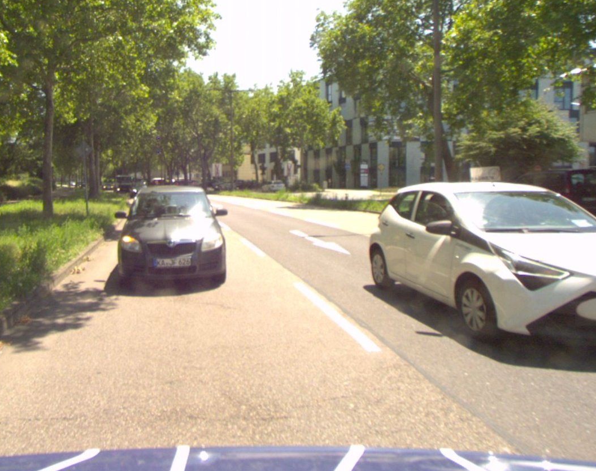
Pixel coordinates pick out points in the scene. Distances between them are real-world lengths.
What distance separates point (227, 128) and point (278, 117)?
30.5 feet

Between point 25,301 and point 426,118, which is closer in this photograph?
point 25,301

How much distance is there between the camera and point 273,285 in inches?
335

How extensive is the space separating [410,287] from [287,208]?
942 inches

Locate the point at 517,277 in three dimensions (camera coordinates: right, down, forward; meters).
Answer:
(1.92, 0.36, 5.35)

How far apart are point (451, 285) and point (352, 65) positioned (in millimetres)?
27267

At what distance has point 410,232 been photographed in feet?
23.4

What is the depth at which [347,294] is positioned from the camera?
8.05 m

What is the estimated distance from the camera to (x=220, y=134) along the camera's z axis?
198 ft

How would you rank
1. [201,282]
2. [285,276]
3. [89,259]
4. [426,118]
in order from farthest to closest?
[426,118], [89,259], [285,276], [201,282]

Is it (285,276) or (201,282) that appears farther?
(285,276)

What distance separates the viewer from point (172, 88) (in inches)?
1372

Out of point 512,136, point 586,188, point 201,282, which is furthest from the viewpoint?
point 512,136

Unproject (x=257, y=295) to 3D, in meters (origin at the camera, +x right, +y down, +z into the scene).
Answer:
(-0.67, 0.88, 7.79)

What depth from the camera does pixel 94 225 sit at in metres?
13.1

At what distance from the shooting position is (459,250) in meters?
5.82

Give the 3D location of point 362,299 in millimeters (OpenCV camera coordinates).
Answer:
(806, 880, 7776)

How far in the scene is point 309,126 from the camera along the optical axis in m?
68.1

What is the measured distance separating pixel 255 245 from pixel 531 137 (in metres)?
37.8

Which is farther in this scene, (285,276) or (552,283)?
(285,276)

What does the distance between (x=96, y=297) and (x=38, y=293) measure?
108 centimetres

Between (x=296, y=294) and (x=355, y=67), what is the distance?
3227cm

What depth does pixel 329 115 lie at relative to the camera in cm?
6506
